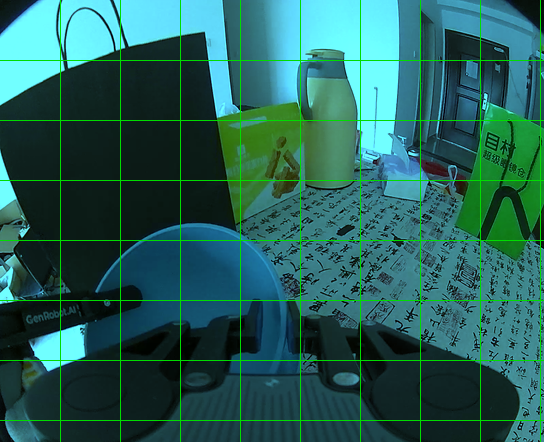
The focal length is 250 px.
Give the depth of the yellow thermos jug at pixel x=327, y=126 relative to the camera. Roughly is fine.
19 inches
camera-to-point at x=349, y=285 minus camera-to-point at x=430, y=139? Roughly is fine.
-127 inches
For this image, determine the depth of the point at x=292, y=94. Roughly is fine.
122 inches
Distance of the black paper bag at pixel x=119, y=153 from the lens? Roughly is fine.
9 inches
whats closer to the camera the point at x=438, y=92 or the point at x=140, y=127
the point at x=140, y=127
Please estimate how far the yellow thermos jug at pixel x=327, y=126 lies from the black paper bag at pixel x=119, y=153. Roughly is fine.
16 inches
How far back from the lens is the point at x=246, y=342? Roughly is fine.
4 inches
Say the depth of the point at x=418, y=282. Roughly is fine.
14 inches
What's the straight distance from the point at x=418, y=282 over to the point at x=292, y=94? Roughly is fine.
139 inches
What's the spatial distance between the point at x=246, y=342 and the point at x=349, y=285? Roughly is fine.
11 inches
